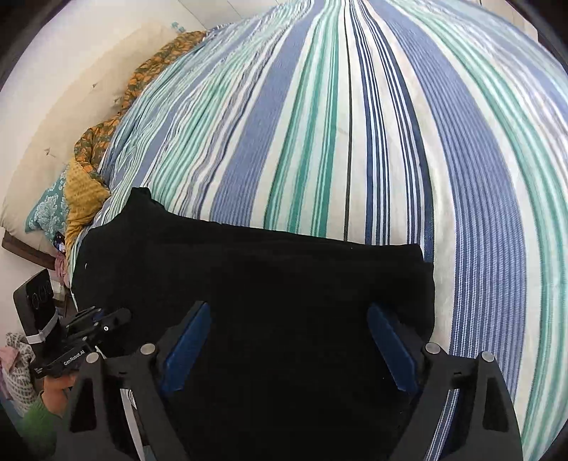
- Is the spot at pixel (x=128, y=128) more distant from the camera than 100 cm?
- No.
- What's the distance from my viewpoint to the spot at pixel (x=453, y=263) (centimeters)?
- 9.7 cm or so.
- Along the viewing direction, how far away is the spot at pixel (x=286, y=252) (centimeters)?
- 13.7 cm.
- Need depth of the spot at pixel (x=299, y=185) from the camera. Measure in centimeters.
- About 16.6 cm from the camera.
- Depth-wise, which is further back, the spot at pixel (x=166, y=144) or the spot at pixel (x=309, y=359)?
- That would be the spot at pixel (x=166, y=144).
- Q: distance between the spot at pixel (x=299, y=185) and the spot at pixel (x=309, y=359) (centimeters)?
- Looks like 12.3 cm.
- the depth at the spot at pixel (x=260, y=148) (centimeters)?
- Looks like 20.3 cm.
